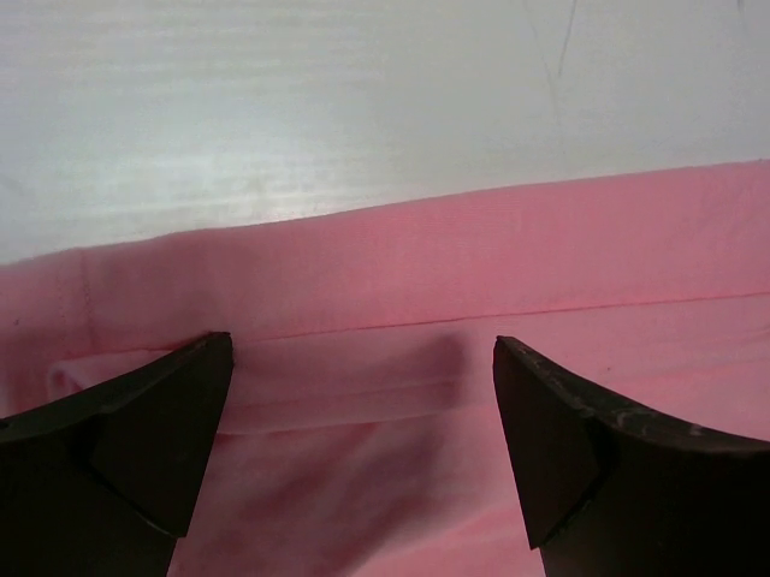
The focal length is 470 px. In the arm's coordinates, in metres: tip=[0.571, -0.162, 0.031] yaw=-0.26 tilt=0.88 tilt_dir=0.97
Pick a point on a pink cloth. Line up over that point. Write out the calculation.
Pink cloth: at (359, 463)
Going straight down, the gripper lands at: (352, 342)
Gap right in the picture ≈ 0.003 m
Gap up in the picture ≈ -0.042 m
Picture right, in the arm's axes = (cos(yaw), sin(yaw)) = (cos(-0.26), sin(-0.26)) = (0.966, -0.257)
Picture up, in the arm's axes = (-sin(yaw), cos(yaw)) = (0.257, 0.966)
Move = gap right × picture right + gap up × picture up = 0.003 × (0.966, -0.257) + (-0.042) × (0.257, 0.966) = (-0.008, -0.041) m
New position = tip + move = (0.571, -0.162) + (-0.008, -0.041) = (0.563, -0.203) m
Distance to move = √((-0.008)² + (-0.041)²) = 0.042 m
Lined up already (within 0.02 m)? 0.042 ≥ 0.02, so no
